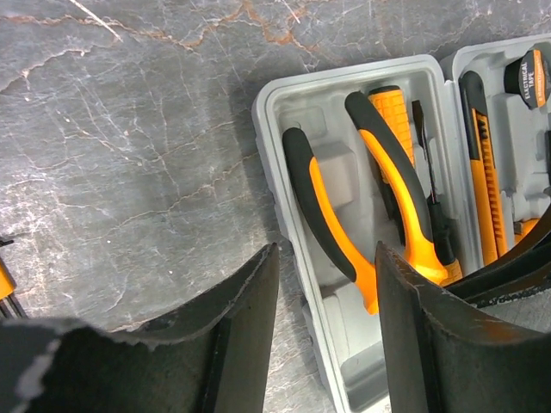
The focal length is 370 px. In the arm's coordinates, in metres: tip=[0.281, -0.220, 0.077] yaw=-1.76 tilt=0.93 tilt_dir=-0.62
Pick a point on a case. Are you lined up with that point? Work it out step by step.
Case: at (300, 101)
Where the gripper would land if it went straight down: (285, 239)
Offset right in the picture ≈ 0.015 m
Offset up in the picture ≈ 0.073 m
Picture right, in the arm's axes = (cos(yaw), sin(yaw)) = (cos(-1.76), sin(-1.76)) = (-0.188, -0.982)
Picture up, in the arm's axes = (-sin(yaw), cos(yaw)) = (0.982, -0.188)
Move = offset right · picture right + offset up · picture up = 0.015 · (-0.188, -0.982) + 0.073 · (0.982, -0.188) = (0.069, -0.028) m
New position = tip + move = (0.281, -0.220) + (0.069, -0.028) = (0.350, -0.248) m
Distance to move = √(0.069² + (-0.028)²) = 0.074 m
Lined up (within 0.02 m)? 0.074 ≥ 0.02, so no
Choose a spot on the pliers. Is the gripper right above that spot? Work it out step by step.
Pliers: at (345, 255)
Where the gripper would land if it went straight down: (285, 239)
Offset right in the picture ≈ 0.028 m
Offset up in the picture ≈ -0.009 m
Picture right, in the arm's axes = (cos(yaw), sin(yaw)) = (cos(-1.76), sin(-1.76)) = (-0.188, -0.982)
Picture up, in the arm's axes = (-sin(yaw), cos(yaw)) = (0.982, -0.188)
Move = offset right · picture right + offset up · picture up = 0.028 · (-0.188, -0.982) + (-0.009) · (0.982, -0.188) = (-0.014, -0.026) m
New position = tip + move = (0.281, -0.220) + (-0.014, -0.026) = (0.267, -0.246) m
Distance to move = √((-0.014)² + (-0.026)²) = 0.030 m
Lined up (within 0.02 m)? 0.030 ≥ 0.02, so no
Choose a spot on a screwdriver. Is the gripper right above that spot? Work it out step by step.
Screwdriver: at (439, 219)
Where the gripper would land if it went straight down: (285, 239)
Offset right in the picture ≈ 0.109 m
Offset up in the picture ≈ 0.005 m
Picture right, in the arm's axes = (cos(yaw), sin(yaw)) = (cos(-1.76), sin(-1.76)) = (-0.188, -0.982)
Picture up, in the arm's axes = (-sin(yaw), cos(yaw)) = (0.982, -0.188)
Move = offset right · picture right + offset up · picture up = 0.109 · (-0.188, -0.982) + 0.005 · (0.982, -0.188) = (-0.016, -0.108) m
New position = tip + move = (0.281, -0.220) + (-0.016, -0.108) = (0.265, -0.328) m
Distance to move = √((-0.016)² + (-0.108)²) = 0.109 m
Lined up (within 0.02 m)? 0.109 ≥ 0.02, so no
